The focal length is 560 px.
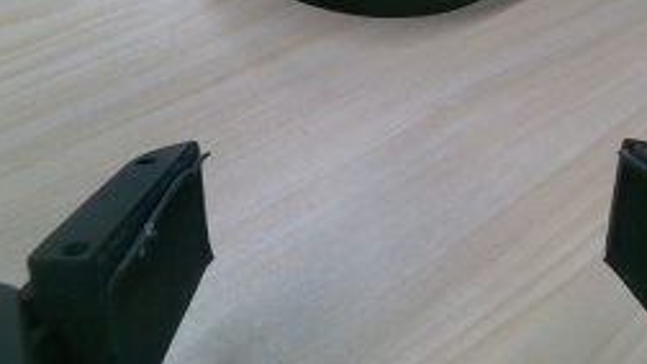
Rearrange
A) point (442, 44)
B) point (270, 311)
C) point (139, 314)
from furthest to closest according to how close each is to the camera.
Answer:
1. point (442, 44)
2. point (270, 311)
3. point (139, 314)

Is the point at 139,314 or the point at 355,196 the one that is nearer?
the point at 139,314

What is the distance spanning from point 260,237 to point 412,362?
5.2 centimetres

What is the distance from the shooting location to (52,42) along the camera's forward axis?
0.17m

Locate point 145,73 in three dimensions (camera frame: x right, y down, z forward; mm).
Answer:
(-55, -34, 174)

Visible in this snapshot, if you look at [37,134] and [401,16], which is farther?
[401,16]

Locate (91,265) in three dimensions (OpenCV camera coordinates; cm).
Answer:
(-2.6, 0.9, 6.6)

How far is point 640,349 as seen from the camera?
0.15m

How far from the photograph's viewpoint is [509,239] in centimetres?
16.4

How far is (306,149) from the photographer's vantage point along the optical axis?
0.17m

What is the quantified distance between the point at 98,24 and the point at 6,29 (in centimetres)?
2.7

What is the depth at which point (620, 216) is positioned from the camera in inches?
3.64

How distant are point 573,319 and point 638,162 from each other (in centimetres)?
8.3

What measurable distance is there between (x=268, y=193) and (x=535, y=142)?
3.55 inches

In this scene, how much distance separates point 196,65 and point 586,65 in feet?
0.46

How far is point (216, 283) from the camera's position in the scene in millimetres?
148

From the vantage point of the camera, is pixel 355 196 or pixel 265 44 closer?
pixel 355 196

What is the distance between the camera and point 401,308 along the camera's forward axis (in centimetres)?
15.1

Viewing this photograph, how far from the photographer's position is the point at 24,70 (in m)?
0.17

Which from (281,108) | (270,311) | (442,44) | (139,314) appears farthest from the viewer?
(442,44)

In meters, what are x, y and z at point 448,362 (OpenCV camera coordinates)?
(0.032, 0.047, 0.146)

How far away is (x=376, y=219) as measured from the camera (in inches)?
6.36

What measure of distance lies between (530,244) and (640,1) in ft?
0.44
